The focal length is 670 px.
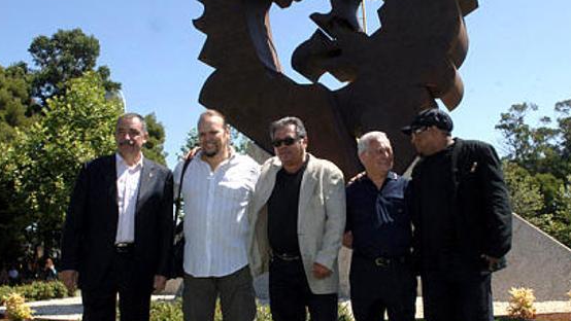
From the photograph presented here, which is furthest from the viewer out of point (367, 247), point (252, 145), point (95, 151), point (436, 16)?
point (95, 151)

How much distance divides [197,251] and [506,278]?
8.45 meters

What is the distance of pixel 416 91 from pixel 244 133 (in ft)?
7.80

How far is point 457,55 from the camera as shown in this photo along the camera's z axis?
7.87 m

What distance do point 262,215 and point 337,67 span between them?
453 cm

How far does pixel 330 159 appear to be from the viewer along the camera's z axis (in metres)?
8.44

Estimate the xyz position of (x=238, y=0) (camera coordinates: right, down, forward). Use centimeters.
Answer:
(-62, -213, 899)

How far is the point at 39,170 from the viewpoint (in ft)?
82.8

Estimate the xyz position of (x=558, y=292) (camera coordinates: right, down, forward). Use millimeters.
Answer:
(4644, 2262, 11069)

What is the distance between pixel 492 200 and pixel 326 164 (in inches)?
43.9

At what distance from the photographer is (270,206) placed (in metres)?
4.42

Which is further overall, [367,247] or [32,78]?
[32,78]

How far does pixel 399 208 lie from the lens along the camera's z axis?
419 cm

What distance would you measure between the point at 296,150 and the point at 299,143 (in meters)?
0.06

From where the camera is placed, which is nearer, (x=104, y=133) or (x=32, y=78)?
(x=104, y=133)

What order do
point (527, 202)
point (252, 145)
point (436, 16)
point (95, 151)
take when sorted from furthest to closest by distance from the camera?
point (527, 202) > point (95, 151) > point (252, 145) > point (436, 16)

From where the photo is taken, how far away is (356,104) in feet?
27.1

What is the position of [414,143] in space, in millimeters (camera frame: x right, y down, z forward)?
(839, -111, 4285)

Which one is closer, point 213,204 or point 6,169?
point 213,204

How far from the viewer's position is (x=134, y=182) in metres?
4.61

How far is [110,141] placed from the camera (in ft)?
85.2

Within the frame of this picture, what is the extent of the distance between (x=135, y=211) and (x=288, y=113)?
4368mm

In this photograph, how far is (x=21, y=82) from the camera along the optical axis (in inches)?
1359
